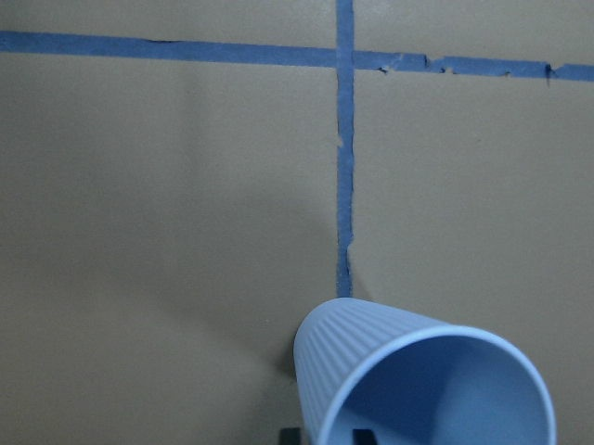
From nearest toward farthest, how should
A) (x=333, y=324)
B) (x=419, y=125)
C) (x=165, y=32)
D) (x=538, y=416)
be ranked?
(x=538, y=416)
(x=333, y=324)
(x=165, y=32)
(x=419, y=125)

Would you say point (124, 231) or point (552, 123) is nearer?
point (124, 231)

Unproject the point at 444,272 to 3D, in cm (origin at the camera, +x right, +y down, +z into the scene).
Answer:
(8.4, 2.7, 24.9)

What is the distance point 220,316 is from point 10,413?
11.0 centimetres

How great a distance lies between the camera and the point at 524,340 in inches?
10.25

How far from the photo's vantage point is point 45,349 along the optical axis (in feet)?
0.69

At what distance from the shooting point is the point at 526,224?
25.7 centimetres

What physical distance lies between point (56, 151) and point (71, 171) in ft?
0.04

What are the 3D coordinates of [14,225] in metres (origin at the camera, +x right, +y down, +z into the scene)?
(-0.136, 0.000, 0.206)

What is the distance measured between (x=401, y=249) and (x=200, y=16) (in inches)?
6.41

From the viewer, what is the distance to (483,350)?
156 millimetres

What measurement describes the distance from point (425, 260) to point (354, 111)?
0.09 m

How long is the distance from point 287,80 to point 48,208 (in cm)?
13.5

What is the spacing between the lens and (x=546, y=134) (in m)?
0.26

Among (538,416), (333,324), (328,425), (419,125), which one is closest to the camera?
(328,425)

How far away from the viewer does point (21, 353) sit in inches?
8.23

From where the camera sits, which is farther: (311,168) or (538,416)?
(311,168)

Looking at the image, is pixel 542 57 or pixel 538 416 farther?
pixel 542 57

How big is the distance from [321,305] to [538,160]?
15.6 centimetres

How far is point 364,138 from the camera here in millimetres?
236

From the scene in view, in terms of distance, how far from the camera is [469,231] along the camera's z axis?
0.821ft

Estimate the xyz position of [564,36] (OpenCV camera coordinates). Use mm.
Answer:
(159, -113, 256)

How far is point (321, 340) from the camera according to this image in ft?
0.59
